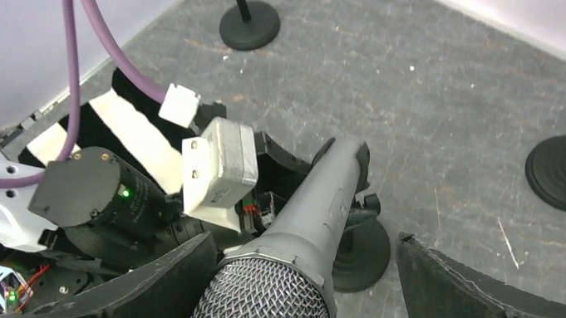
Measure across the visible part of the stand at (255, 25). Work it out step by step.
Real size ≈ 11.2 cm
Opposite edges: (219, 25), (279, 25)
Apparent size = 279 − 219 = 60 px
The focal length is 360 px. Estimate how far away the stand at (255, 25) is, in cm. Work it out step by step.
Distance = focal length × real size / apparent size = 360 × 11.2 / 60 = 67.2 cm
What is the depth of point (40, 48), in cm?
63.9
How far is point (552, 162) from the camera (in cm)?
47.4
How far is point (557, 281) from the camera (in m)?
0.435
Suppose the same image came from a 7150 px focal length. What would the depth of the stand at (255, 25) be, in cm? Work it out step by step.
Distance = focal length × real size / apparent size = 7150 × 11.2 / 60 = 1334.7 cm
